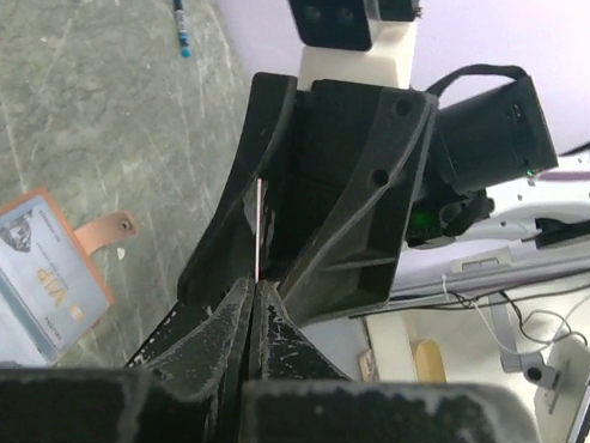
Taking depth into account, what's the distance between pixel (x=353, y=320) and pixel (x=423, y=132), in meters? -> 0.757
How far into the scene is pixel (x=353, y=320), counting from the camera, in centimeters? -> 93.0
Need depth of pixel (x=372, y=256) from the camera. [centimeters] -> 22.3
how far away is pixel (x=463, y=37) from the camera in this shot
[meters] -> 0.694
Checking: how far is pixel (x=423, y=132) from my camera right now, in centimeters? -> 21.3
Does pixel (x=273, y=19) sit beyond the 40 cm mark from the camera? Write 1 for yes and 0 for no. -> 1
